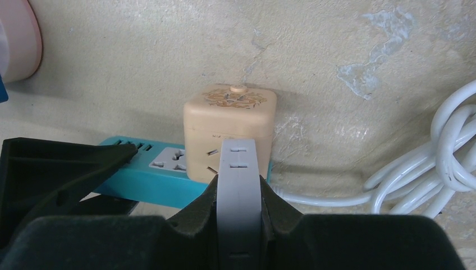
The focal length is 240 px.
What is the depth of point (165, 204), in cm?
19.6
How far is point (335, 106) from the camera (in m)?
0.19
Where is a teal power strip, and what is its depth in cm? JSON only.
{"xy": [141, 183], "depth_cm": 19.2}
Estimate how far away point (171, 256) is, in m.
0.05
